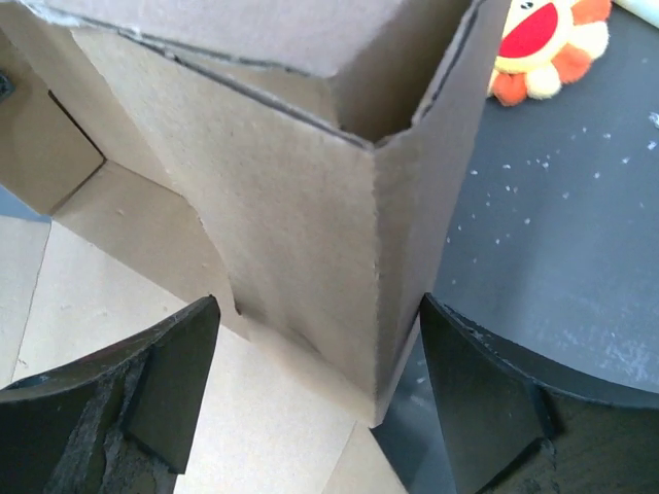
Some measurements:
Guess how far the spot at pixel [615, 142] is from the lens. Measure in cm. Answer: 18.6 cm
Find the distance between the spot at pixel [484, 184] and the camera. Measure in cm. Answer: 20.7 cm
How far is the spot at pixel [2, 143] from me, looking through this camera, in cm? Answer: 23.8 cm
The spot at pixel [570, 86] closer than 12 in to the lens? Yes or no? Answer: Yes
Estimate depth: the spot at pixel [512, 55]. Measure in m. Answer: 0.191 m
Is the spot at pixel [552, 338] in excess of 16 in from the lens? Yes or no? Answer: No
